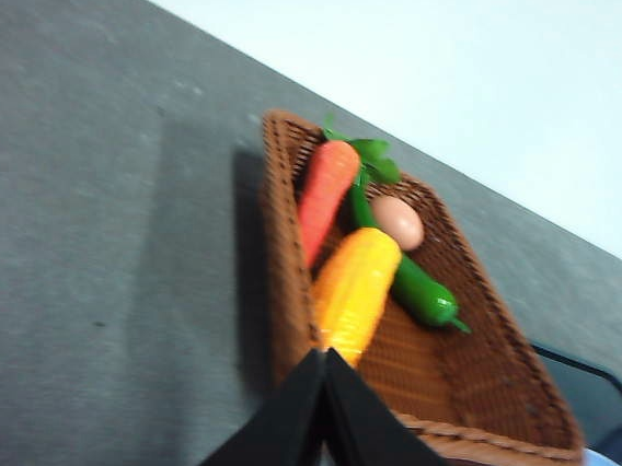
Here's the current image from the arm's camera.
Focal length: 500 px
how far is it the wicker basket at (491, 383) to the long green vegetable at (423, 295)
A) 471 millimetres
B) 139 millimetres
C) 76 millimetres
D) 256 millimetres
C
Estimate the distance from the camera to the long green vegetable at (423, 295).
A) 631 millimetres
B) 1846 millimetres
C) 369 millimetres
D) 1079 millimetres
C
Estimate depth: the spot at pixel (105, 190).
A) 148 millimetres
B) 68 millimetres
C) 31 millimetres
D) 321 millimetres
D
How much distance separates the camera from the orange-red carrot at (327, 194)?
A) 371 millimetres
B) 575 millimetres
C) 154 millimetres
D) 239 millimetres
A
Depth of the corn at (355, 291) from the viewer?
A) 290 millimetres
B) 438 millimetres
A
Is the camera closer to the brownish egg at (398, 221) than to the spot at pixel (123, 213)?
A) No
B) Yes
A
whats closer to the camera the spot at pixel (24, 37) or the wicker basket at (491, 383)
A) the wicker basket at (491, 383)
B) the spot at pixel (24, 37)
A
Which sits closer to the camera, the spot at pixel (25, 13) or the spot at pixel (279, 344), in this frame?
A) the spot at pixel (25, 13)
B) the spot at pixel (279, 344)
B
